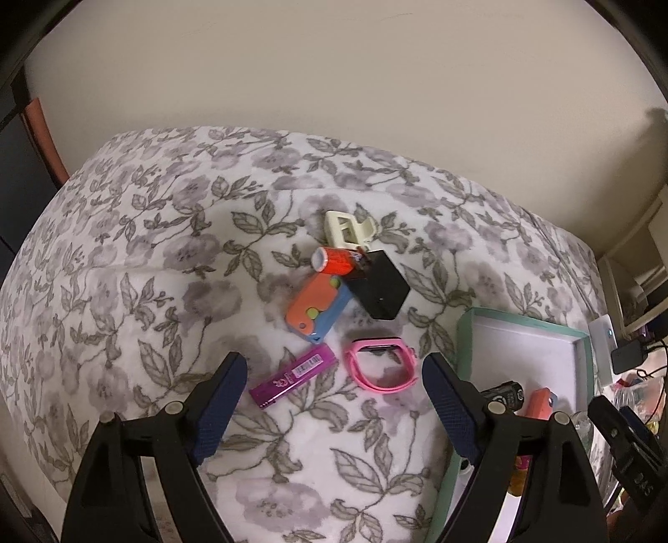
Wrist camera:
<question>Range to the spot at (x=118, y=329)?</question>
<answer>20.8 centimeters</answer>
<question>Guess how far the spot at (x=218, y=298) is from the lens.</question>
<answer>23.8 centimeters</answer>
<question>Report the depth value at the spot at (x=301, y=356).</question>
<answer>21.9 centimeters</answer>
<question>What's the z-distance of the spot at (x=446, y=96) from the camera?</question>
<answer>28.2 centimeters</answer>
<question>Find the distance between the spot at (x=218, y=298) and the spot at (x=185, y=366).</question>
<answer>7.5 centimeters</answer>
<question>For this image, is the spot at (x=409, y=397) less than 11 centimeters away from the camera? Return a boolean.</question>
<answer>false</answer>
